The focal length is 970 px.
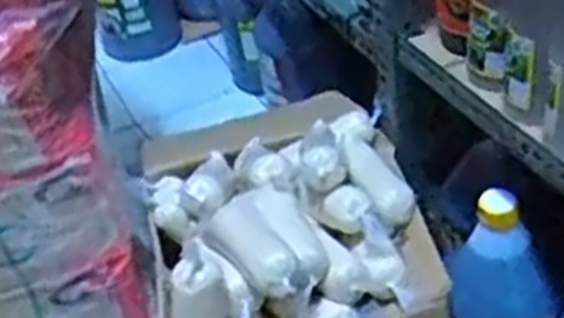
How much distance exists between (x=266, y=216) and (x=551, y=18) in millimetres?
343

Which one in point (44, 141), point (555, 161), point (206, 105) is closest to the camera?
point (555, 161)

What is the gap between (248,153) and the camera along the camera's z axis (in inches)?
45.48

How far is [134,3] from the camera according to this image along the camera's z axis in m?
1.762

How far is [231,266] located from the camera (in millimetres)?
932

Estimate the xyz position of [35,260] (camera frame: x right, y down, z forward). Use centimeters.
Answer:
(-23.5, 9.7, 95.9)

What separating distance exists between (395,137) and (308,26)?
1.222 ft

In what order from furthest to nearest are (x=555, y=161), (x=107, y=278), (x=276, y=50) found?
(x=276, y=50)
(x=107, y=278)
(x=555, y=161)

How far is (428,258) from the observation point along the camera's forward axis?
0.965 meters

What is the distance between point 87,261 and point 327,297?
0.783ft

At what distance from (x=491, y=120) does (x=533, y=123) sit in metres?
0.051

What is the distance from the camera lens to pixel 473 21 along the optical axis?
0.920 metres

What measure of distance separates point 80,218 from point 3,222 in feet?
0.224

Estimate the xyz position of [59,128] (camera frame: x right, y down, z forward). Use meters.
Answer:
(-0.199, -0.028, 0.896)

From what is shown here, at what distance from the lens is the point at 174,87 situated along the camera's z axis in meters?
1.882

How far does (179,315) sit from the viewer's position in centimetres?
94.6

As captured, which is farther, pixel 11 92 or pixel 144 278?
pixel 144 278

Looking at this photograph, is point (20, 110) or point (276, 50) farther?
point (276, 50)

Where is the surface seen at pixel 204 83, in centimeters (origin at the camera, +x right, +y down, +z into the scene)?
(-14.2, -14.1, 182.3)

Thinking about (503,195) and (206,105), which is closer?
(503,195)

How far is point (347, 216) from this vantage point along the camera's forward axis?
100.1 cm

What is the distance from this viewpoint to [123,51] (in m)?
1.871

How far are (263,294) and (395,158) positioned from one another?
284 mm
